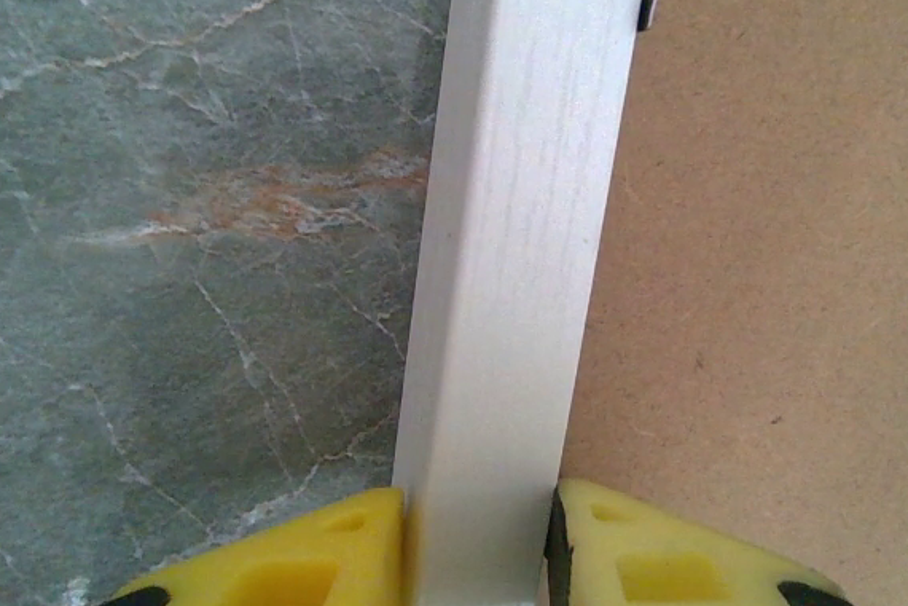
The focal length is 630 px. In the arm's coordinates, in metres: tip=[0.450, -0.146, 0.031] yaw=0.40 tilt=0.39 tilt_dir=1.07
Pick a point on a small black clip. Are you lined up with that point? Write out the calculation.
Small black clip: at (647, 13)
Going straight down, the gripper lands at: (486, 514)
Gap right in the image ~ 0.020 m
Gap up in the image ~ 0.070 m
Image right, in the arm's axes = (cos(yaw), sin(yaw)) = (cos(0.40), sin(0.40)) = (0.921, 0.389)
Image up, in the arm's axes = (-sin(yaw), cos(yaw)) = (-0.389, 0.921)
Move = gap right * image right + gap up * image up = 0.020 * (0.921, 0.389) + 0.070 * (-0.389, 0.921) = (-0.009, 0.072) m
New position = tip + move = (0.450, -0.146) + (-0.009, 0.072) = (0.441, -0.074) m
Length of the move = sqrt((-0.009)**2 + 0.072**2) = 0.073 m
Lined up (within 0.02 m)? 0.073 >= 0.02, so no
